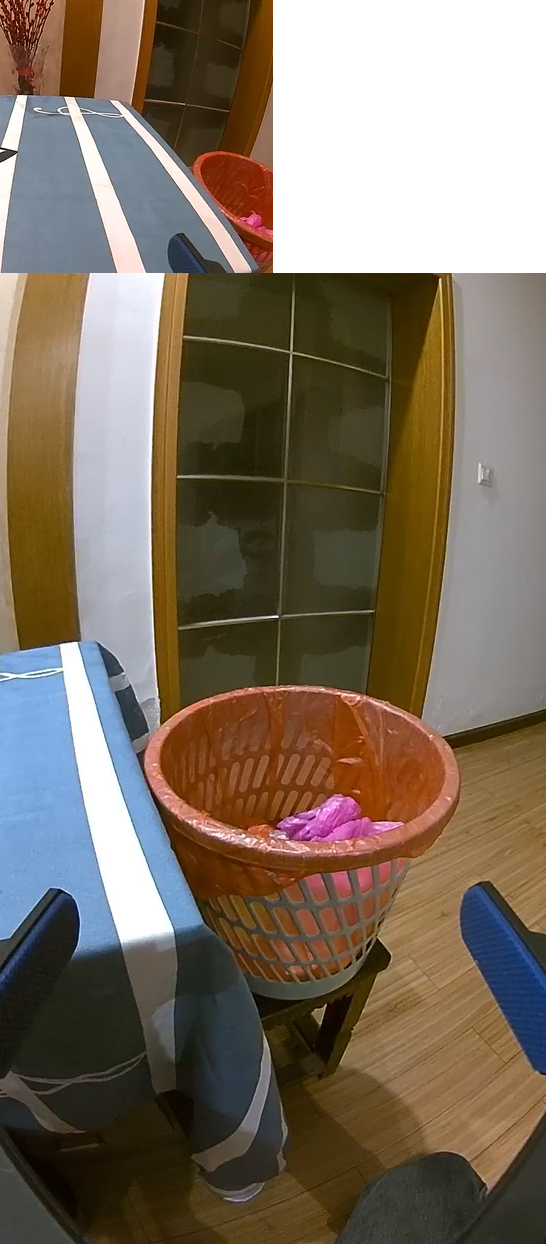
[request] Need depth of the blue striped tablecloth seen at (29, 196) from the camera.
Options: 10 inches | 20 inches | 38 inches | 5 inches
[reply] 10 inches
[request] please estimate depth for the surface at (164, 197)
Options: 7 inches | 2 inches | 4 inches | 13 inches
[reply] 13 inches
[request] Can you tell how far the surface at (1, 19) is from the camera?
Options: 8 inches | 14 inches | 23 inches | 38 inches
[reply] 23 inches
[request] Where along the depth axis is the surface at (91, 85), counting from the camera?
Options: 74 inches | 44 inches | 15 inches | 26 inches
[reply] 44 inches
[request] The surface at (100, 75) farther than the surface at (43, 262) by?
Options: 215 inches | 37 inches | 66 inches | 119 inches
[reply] 37 inches
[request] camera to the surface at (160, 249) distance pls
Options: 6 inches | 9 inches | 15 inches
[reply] 9 inches
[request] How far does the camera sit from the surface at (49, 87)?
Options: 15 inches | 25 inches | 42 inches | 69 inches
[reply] 42 inches
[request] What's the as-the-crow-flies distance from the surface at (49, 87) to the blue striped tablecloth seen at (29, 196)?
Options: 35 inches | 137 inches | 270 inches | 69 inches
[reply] 35 inches
